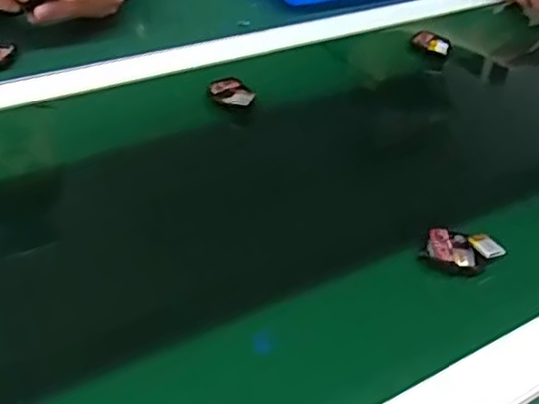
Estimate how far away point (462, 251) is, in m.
0.484
